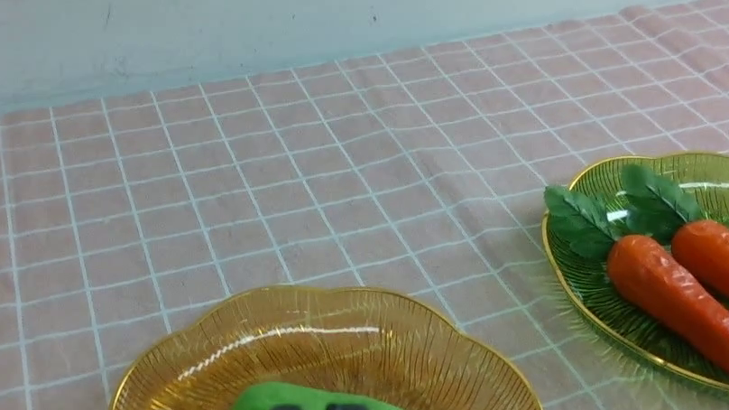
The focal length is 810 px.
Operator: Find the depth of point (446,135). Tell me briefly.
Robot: About 0.733 m.
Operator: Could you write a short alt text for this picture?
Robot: Two scalloped dishes, one with carrots on it, sit on a pink checked tablecloth.
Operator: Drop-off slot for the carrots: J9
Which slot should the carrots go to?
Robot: Slot J9
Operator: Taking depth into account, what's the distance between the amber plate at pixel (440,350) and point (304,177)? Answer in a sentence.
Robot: I get 0.225 m.
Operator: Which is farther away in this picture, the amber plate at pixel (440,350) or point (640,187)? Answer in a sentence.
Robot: Point (640,187), it's more distant.
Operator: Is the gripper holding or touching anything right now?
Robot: No, it doesn't appear to be holding or touching anything.
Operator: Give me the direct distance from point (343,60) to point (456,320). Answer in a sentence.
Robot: My estimate is 0.373 m.
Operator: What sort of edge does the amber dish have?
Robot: A wavy, scalloped edge
